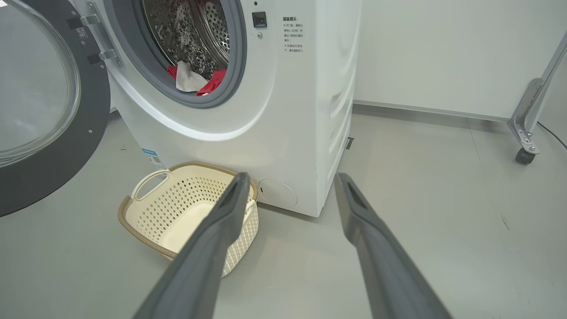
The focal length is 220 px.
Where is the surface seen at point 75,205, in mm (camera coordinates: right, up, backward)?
(-730, -105, -742)

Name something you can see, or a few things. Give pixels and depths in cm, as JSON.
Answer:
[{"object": "clothes", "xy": [195, 79], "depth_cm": 54.6}, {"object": "basket", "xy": [132, 230], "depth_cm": 44.1}, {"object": "caster", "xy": [524, 157], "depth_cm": 67.1}, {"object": "washing machine", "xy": [288, 111], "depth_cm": 40.4}]

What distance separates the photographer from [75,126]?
449 millimetres

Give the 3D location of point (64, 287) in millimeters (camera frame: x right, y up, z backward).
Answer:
(-538, -275, -506)

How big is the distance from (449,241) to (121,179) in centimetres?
110.0

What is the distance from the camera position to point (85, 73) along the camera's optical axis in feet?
1.494

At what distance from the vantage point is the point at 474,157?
0.741 meters

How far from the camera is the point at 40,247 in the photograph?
60.7 centimetres

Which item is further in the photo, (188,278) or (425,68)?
(425,68)

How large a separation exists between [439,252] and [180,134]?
2.314 feet

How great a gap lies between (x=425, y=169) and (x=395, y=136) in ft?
0.717

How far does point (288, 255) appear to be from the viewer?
52.9 cm

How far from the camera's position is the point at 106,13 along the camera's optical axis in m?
0.441

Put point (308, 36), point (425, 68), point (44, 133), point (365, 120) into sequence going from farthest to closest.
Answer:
1. point (365, 120)
2. point (425, 68)
3. point (44, 133)
4. point (308, 36)

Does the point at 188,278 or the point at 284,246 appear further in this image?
the point at 284,246

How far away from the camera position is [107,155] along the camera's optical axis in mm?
998

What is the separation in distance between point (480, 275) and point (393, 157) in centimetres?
43.5

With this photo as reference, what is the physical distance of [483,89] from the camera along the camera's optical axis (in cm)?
72.8
